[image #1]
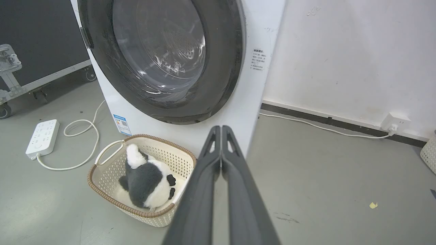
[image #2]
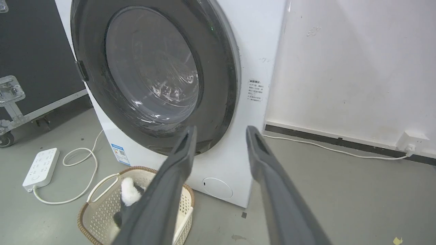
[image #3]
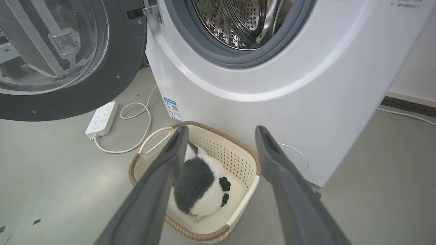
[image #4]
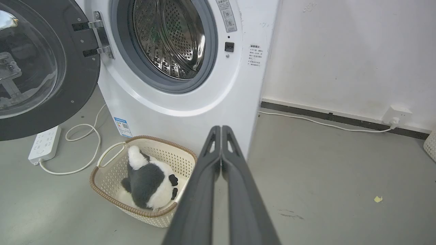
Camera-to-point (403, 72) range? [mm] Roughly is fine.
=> 716 millimeters.
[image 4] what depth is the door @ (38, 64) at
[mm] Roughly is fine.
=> 423 millimeters.
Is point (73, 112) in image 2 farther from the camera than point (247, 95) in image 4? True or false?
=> True.
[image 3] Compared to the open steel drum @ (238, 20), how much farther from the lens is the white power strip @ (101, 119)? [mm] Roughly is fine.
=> 104 millimeters.
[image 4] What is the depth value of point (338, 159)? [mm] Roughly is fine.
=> 742 millimeters.
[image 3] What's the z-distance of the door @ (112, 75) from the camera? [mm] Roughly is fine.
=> 446 millimeters.
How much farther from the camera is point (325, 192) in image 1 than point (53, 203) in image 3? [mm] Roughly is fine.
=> 118 millimeters.
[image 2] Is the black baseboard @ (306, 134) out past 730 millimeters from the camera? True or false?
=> True.
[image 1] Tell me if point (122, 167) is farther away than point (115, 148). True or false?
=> False.
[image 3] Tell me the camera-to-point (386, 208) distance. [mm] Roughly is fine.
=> 415 millimeters.
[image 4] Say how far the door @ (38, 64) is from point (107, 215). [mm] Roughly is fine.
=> 492 millimeters.
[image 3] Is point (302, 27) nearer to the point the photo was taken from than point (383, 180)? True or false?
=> True.
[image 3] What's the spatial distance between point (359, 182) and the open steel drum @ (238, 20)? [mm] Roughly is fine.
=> 711 millimeters.
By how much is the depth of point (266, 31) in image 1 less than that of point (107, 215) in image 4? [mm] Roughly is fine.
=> 192 millimeters.
